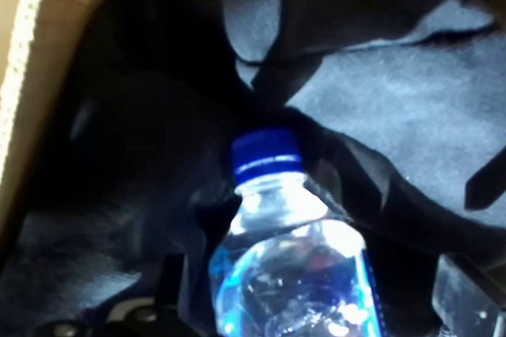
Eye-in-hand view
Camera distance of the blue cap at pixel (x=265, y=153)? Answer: 17.1 cm.
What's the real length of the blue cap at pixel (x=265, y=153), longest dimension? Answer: 2.7 cm.
